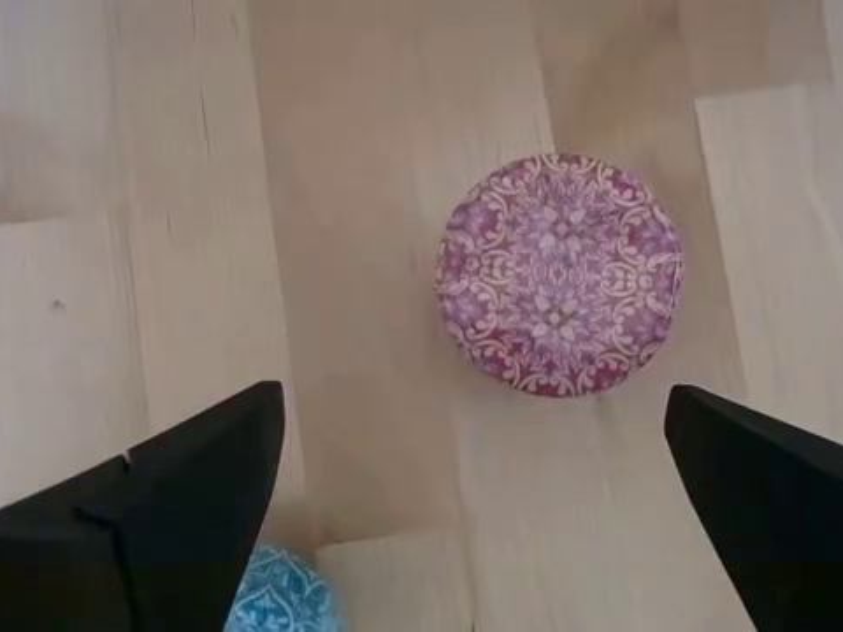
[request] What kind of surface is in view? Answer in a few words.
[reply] Light wooden planks
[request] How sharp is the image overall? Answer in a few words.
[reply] Slightly soft and blurry
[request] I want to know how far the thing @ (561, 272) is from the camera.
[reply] About 14.4cm
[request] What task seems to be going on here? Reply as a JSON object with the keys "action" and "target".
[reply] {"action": "reaching to grasp", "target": "round purple-pink patterned object"}
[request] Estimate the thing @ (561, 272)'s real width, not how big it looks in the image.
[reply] About 6.0cm
